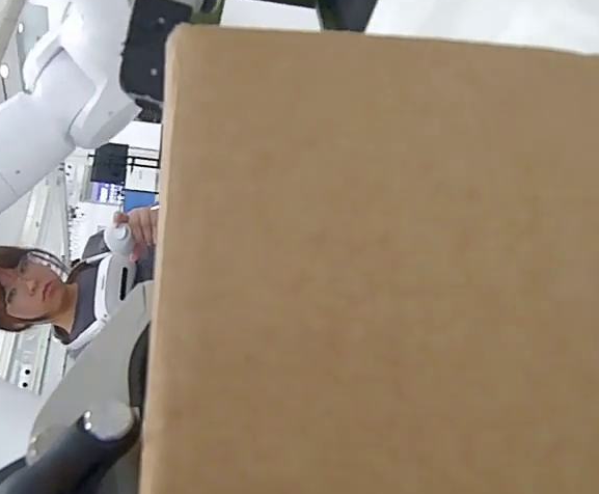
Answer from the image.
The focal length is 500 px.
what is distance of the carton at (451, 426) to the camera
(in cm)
Looking through the camera, the carton at (451, 426) is about 6.4 cm away.
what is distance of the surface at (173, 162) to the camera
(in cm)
Looking through the camera, the surface at (173, 162) is about 7.4 cm away.
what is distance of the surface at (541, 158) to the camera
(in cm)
Looking through the camera, the surface at (541, 158) is about 8.8 cm away.
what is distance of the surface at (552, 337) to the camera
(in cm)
Looking through the camera, the surface at (552, 337) is about 7.3 cm away.
